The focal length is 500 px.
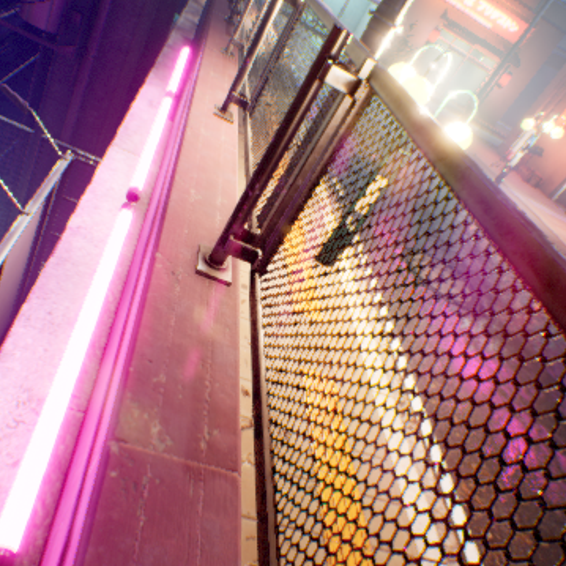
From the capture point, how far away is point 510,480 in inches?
188

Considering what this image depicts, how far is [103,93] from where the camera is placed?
10.8 meters

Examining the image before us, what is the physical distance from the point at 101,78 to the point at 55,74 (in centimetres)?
97

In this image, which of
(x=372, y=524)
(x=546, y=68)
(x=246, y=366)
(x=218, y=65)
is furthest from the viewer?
(x=546, y=68)

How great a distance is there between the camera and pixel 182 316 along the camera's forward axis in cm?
227

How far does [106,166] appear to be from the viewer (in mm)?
4505

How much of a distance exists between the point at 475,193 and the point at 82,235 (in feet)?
10.1

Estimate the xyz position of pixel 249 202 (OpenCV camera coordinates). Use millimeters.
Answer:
(-169, -394, 2445)

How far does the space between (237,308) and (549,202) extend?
1849 centimetres

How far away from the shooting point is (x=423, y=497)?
12.2ft

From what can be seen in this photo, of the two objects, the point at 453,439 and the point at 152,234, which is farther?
the point at 453,439

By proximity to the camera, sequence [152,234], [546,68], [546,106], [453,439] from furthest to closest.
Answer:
[546,68] > [546,106] > [453,439] > [152,234]

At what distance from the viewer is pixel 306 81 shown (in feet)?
7.04

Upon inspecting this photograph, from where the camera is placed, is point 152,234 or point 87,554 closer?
point 87,554

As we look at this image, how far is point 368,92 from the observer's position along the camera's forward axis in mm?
2078

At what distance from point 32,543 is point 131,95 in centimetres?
2418

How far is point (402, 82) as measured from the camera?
4399 mm

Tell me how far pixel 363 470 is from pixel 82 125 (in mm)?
10370

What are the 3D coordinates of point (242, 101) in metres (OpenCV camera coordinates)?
(-0.39, -1.65, 4.55)

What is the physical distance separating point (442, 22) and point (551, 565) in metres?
29.4

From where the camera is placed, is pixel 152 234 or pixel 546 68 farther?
pixel 546 68

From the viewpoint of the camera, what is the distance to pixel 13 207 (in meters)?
7.71

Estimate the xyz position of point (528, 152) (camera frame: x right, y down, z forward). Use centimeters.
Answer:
(911, -491, 1929)
